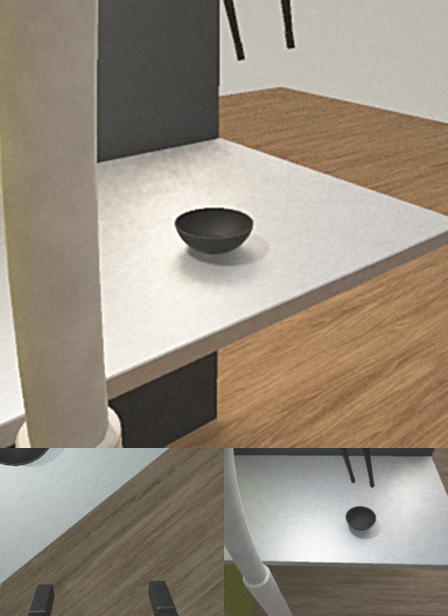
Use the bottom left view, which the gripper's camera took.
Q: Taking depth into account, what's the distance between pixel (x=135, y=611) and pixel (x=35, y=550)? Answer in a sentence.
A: The distance of pixel (x=135, y=611) from pixel (x=35, y=550) is about 136.7 centimetres.
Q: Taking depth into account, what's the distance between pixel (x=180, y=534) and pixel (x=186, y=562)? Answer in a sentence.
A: The distance of pixel (x=180, y=534) from pixel (x=186, y=562) is about 19.9 centimetres.
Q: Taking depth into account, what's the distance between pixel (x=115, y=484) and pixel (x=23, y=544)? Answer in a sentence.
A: The distance of pixel (x=115, y=484) from pixel (x=23, y=544) is about 18.5 centimetres.
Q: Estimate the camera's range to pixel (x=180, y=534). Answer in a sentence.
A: In camera coordinates, pixel (x=180, y=534) has a depth of 160.7 centimetres.
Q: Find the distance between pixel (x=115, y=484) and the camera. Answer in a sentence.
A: Pixel (x=115, y=484) has a depth from the camera of 44.2 centimetres.
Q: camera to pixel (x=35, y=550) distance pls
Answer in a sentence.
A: The photo places pixel (x=35, y=550) at a depth of 43.9 centimetres.
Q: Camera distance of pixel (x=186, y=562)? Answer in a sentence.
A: The camera sees pixel (x=186, y=562) at a depth of 168.4 centimetres.
